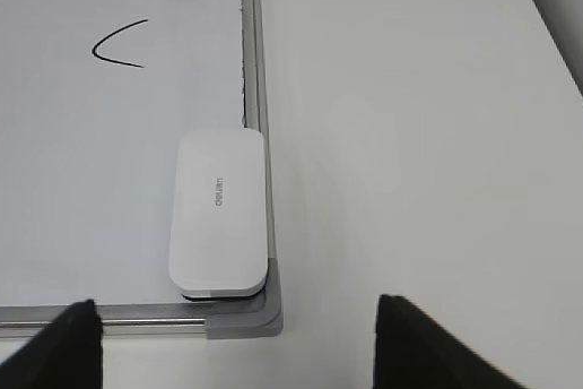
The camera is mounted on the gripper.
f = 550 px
How far is the eraser at (218, 213) from where the fingertips are in meters? Round it. Reply in plain English.
0.23 m, roughly.
